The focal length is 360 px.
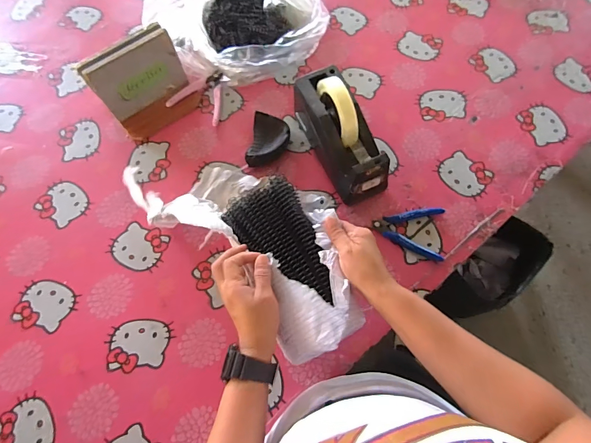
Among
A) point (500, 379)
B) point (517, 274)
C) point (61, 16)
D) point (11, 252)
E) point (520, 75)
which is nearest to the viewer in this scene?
point (500, 379)

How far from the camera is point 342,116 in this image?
508 mm

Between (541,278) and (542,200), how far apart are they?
0.32 meters

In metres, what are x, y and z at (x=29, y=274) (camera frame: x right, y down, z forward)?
(-0.408, 0.081, 0.548)

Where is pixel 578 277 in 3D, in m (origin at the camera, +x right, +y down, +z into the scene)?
(1.081, 0.213, 1.360)

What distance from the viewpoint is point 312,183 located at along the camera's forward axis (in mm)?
592

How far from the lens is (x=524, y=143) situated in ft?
2.01

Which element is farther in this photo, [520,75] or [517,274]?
[517,274]

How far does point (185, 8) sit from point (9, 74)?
14.50 inches

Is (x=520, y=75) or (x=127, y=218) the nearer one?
(x=127, y=218)

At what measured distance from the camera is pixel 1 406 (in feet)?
1.56

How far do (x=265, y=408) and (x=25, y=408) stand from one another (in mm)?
340

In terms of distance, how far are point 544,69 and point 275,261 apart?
2.120 ft

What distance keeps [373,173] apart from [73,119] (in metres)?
0.55

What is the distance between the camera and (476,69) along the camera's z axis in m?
0.68

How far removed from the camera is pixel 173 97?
2.132 ft

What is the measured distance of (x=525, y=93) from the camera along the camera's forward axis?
65.4cm

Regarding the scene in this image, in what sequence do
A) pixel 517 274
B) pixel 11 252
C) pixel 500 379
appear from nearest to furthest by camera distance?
pixel 500 379 → pixel 11 252 → pixel 517 274

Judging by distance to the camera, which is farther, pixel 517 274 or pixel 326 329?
pixel 517 274

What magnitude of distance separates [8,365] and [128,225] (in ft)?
0.81

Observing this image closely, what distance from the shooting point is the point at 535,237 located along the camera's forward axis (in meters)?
1.07

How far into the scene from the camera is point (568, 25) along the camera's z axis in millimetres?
714

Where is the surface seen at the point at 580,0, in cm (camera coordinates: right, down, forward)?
(59.3, -46.0, 74.1)
